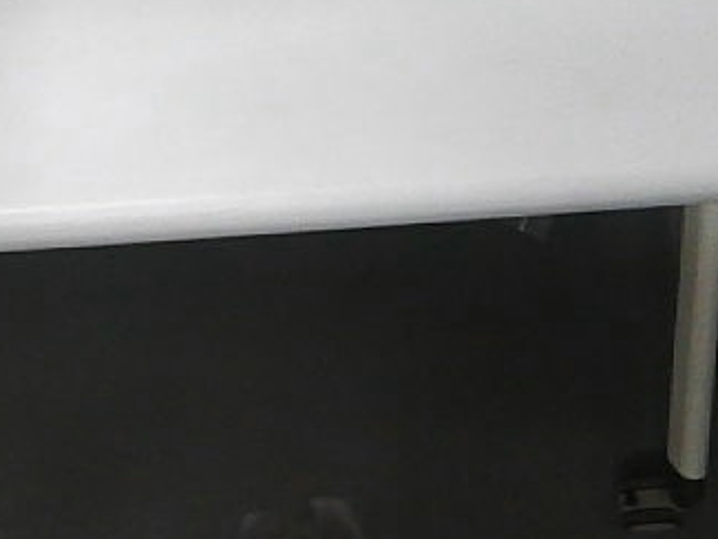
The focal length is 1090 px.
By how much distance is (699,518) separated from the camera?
109.9 cm

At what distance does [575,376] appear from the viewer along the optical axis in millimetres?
1148

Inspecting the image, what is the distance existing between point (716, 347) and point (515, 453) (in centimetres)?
22.5

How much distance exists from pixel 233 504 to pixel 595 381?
15.56 inches

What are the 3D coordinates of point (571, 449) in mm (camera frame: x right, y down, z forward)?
(214, 183, 1120)

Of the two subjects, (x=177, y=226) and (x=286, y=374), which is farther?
(x=286, y=374)

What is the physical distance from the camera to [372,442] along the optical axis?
111.0 cm

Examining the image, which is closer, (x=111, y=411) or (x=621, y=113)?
(x=621, y=113)

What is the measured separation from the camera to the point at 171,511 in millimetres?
1073

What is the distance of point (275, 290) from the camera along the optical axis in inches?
45.88

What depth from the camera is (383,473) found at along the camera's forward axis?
1099 millimetres

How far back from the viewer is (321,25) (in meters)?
0.440

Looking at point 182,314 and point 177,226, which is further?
point 182,314

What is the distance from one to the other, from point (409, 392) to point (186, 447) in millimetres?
237

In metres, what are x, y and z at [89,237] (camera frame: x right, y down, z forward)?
(-0.102, -0.012, 0.407)

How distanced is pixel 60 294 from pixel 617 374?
593mm

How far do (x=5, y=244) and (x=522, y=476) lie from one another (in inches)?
31.28

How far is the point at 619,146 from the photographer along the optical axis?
42.5 cm

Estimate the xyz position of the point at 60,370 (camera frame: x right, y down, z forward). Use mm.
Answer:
(-311, 105, 1116)

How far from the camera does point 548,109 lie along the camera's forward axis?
0.430 m

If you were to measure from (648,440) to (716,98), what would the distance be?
0.749 m
